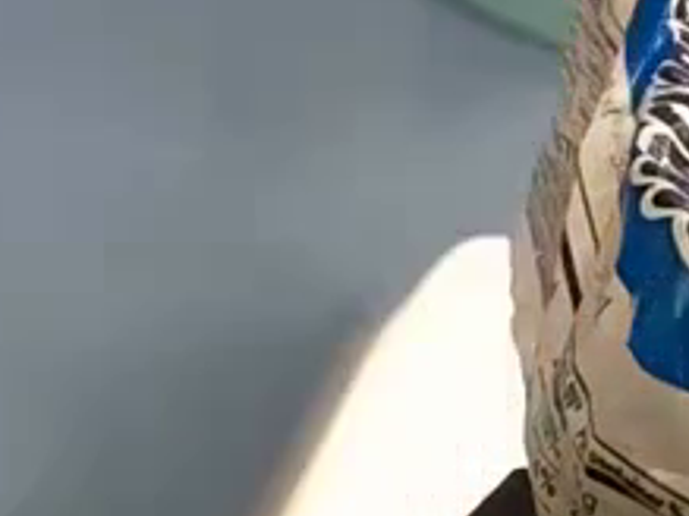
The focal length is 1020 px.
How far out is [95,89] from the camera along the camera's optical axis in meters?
0.367

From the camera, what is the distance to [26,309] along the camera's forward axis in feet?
1.133

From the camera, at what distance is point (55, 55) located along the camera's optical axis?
36.5cm

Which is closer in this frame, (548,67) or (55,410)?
(55,410)

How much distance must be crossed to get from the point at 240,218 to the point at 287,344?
4.6 centimetres

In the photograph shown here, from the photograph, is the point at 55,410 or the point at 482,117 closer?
the point at 55,410

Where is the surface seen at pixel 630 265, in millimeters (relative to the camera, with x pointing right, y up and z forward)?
(22, 0, 79)

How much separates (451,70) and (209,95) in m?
0.095

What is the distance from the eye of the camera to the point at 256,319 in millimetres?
368

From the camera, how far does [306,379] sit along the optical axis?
36.9cm

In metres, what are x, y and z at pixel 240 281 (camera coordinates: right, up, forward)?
(-0.033, -0.009, 0.369)

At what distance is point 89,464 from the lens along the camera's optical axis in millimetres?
342

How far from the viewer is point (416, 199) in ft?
1.304

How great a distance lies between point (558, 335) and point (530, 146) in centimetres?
33.9

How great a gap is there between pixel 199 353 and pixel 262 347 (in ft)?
0.068

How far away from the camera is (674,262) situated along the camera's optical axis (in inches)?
2.90

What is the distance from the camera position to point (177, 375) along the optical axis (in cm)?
35.5

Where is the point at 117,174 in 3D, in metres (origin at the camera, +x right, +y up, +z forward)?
(-0.070, 0.026, 0.363)

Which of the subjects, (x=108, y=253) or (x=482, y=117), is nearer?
(x=108, y=253)

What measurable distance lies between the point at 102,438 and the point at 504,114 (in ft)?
0.637
